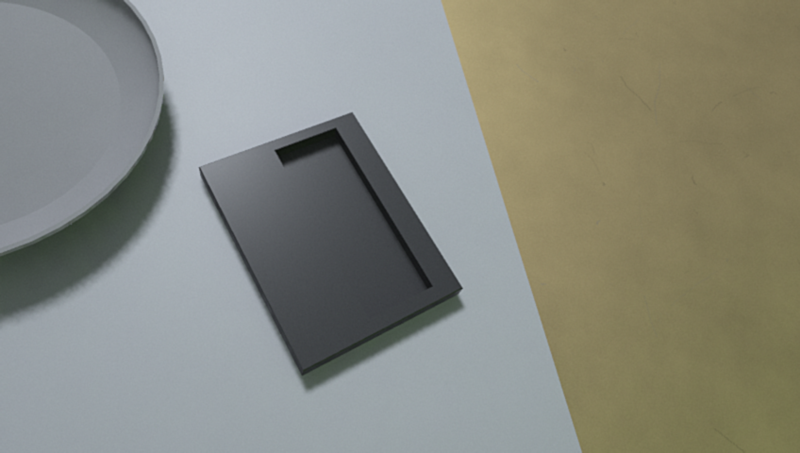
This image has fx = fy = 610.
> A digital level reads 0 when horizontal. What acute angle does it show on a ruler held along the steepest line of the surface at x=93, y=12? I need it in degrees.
28
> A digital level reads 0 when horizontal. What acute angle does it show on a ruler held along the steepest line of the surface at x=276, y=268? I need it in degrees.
0
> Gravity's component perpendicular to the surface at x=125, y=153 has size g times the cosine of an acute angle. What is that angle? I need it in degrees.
30
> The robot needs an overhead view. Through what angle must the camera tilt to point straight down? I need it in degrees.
28
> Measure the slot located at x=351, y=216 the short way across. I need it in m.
0.03
